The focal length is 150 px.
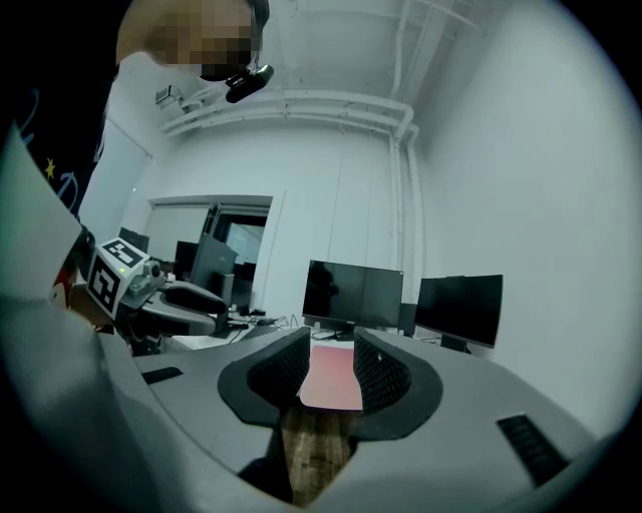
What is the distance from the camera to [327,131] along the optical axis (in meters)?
1.496

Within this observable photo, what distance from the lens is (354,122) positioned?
1.353m

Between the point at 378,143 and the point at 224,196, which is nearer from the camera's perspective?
the point at 224,196

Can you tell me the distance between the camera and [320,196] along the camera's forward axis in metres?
1.305

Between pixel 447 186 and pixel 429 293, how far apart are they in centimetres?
96.2

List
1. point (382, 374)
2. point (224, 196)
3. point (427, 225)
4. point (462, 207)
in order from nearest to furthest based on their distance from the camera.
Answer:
point (382, 374), point (462, 207), point (427, 225), point (224, 196)

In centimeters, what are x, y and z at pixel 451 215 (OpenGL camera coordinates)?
(100.0, 32.1, -100.7)

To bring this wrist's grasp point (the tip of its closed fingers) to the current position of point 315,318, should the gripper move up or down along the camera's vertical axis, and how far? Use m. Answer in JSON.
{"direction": "down", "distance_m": 0.338}

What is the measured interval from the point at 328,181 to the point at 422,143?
53.99 inches

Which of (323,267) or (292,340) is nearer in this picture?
(292,340)

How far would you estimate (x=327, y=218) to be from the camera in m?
1.264

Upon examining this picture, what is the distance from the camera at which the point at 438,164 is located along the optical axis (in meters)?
1.178

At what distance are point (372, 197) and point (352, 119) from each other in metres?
1.013

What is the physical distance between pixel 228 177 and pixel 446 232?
85.60 inches

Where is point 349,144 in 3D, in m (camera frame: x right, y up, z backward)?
(0.235, 1.227, -1.448)

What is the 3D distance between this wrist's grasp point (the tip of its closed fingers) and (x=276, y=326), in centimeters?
95.1

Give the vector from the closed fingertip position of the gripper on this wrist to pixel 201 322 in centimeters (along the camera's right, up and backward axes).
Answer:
(-14.3, -2.6, -3.3)

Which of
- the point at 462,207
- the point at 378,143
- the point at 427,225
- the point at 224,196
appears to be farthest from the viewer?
the point at 378,143

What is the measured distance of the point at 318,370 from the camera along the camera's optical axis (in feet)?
1.618

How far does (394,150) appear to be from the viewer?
1341 millimetres

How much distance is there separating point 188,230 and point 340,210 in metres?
1.760

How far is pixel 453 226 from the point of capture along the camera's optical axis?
0.978 metres

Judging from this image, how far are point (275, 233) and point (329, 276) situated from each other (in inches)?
24.36

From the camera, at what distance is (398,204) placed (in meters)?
1.212

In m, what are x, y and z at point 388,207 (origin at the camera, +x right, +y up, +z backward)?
(0.547, 0.432, -1.286)

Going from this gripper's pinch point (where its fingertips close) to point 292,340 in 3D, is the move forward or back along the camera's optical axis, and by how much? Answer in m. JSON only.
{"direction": "back", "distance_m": 0.023}

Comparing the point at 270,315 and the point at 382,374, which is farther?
the point at 270,315
